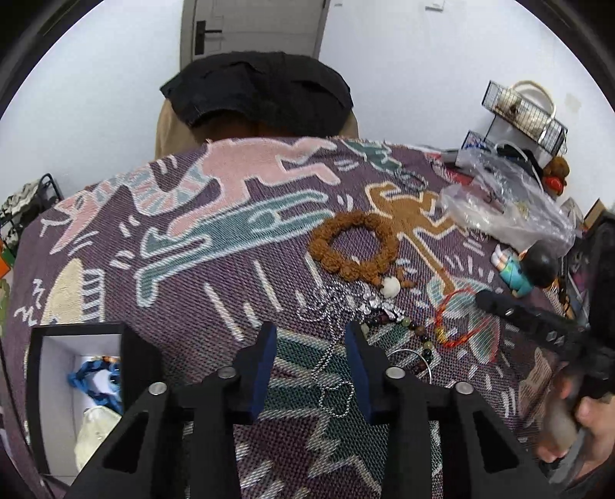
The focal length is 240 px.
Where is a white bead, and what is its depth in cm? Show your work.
Position in the image: (391, 286)
Endpoints: (387, 299), (394, 276)
Size in pixels = sqrt((394 - 387)**2 + (299 - 276)**2) = 24 px
Physical size ~ 2.1 cm
Distance from the camera = focal length * physical size / size in pixels = 240 * 2.1 / 24 = 21.0 cm
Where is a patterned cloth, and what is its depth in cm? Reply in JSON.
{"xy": [191, 307], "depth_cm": 17.3}
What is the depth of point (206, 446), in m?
0.046
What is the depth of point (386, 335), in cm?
18.5
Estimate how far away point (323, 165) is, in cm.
33.8
